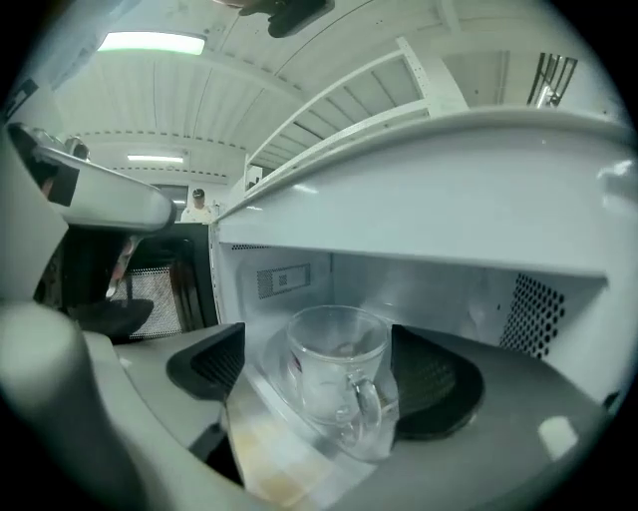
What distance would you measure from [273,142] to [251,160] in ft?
1.477

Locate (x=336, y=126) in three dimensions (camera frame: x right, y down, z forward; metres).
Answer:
(0.163, -1.066, 1.039)

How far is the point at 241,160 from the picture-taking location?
9.596 ft

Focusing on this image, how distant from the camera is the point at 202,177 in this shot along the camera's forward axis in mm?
3593

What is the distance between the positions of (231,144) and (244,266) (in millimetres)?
3587

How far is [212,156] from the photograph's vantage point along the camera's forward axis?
2785 mm

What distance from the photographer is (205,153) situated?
2600 mm

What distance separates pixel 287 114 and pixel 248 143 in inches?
47.74

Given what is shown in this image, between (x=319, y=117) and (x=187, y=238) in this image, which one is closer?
(x=187, y=238)

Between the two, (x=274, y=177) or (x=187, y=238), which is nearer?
(x=187, y=238)

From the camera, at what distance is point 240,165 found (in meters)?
3.239

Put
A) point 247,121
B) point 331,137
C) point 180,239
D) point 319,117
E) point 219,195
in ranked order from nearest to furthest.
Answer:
point 180,239 → point 331,137 → point 319,117 → point 247,121 → point 219,195

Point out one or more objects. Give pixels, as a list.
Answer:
- microwave (449, 290)
- glass cup (336, 364)

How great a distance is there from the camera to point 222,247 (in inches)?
7.57

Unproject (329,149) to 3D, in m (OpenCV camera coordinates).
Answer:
(0.072, -0.601, 0.768)

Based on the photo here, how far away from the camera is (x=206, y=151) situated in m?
2.232

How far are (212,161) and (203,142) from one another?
0.999 m

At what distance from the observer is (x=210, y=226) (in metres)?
0.185
